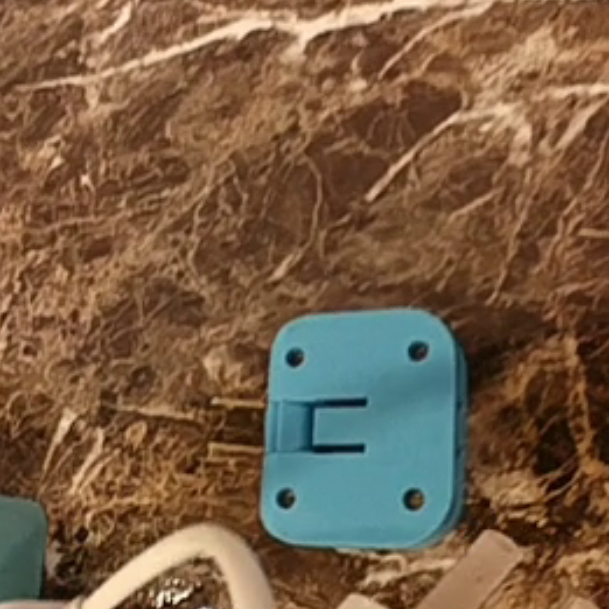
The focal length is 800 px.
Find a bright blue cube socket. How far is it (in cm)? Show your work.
Position in the image: (367, 386)
Opposite edges: (364, 313), (364, 547)
Size in pixels = 547 - 313 = 234 px
Physical size ≈ 6.4 cm
Depth = focal length * physical size / size in pixels = 800 * 6.4 / 234 = 21.9 cm
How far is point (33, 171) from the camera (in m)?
0.30
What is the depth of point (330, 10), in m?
0.28
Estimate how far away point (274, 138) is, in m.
0.27
